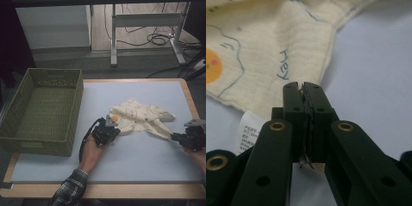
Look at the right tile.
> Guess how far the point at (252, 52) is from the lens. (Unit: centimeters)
12.3 centimeters
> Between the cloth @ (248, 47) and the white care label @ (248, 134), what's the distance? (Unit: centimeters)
6.5 centimeters
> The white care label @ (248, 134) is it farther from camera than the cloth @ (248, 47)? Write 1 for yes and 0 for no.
0
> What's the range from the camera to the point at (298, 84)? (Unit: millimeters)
105 millimeters
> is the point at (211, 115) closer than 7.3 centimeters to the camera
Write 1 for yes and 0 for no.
0
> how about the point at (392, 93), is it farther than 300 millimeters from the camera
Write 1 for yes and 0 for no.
0
